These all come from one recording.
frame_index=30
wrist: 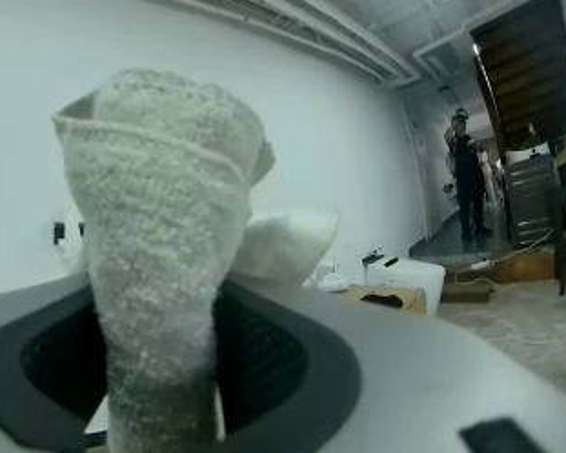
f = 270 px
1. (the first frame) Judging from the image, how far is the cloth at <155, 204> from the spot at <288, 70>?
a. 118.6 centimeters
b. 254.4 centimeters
b.
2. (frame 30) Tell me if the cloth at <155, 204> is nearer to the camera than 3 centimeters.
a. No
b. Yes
a.
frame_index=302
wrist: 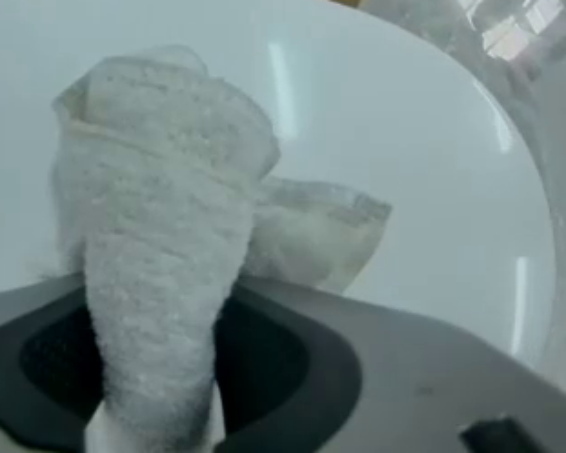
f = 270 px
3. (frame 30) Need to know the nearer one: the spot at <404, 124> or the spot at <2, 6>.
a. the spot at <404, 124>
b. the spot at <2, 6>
b.
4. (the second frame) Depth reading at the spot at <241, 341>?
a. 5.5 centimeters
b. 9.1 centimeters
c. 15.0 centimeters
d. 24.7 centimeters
b.
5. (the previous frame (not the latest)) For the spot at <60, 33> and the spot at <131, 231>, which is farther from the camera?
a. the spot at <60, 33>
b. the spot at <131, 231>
a.
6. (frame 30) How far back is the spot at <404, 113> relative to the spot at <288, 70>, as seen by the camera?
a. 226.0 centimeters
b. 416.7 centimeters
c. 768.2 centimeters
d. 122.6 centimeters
a.
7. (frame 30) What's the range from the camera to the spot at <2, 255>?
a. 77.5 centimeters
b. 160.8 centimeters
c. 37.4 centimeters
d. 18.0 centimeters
a.
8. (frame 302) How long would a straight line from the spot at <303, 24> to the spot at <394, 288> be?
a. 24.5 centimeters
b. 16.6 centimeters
b.
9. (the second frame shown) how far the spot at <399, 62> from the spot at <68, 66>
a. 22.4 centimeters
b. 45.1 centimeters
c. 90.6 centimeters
a.
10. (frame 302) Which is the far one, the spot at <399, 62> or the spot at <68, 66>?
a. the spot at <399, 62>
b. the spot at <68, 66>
a.
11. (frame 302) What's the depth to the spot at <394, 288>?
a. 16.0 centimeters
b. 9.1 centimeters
a.
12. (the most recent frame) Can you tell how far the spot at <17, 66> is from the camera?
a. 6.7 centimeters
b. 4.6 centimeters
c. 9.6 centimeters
c.
